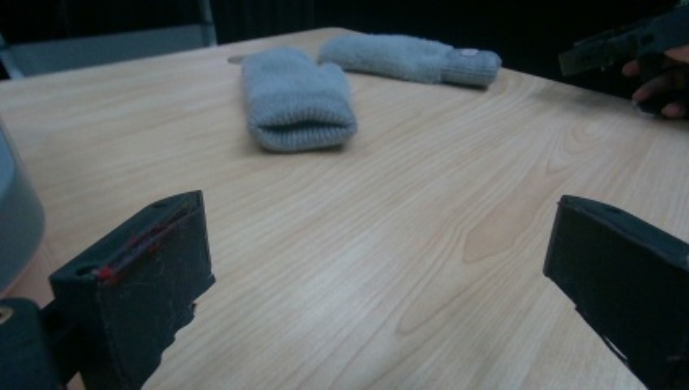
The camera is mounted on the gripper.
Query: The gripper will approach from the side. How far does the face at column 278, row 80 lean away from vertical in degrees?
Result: 85
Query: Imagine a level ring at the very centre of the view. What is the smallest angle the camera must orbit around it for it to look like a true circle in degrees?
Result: 54
